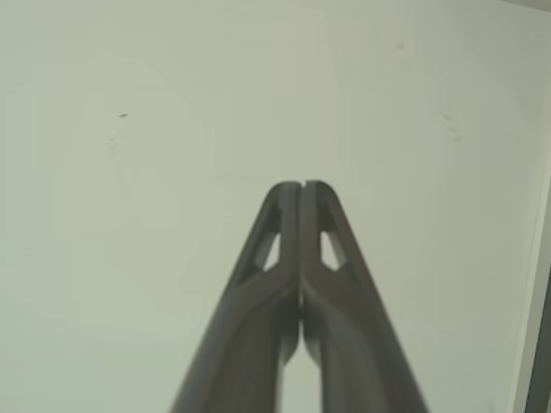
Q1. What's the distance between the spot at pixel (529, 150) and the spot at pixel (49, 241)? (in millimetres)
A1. 619

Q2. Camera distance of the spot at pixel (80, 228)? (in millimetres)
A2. 707

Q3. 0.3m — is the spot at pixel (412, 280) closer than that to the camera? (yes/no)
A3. No

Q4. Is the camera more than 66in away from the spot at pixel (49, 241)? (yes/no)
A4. No

